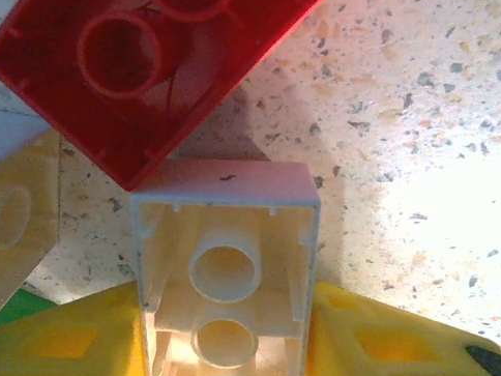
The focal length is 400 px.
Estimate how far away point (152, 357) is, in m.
0.086
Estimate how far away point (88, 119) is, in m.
0.069
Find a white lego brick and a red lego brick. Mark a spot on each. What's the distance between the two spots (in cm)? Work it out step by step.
White lego brick: pixel (227, 228), depth: about 7.6 cm
Red lego brick: pixel (114, 75), depth: about 6.7 cm
Offset across the image: about 3.3 cm
Depth offset = 7.6 - 6.7 = 0.9 cm
Straight-line distance = sqrt(offset across the image^2 + depth offset^2) = sqrt(3.3^2 + 0.9^2) = 3.4 cm
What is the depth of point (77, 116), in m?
0.068
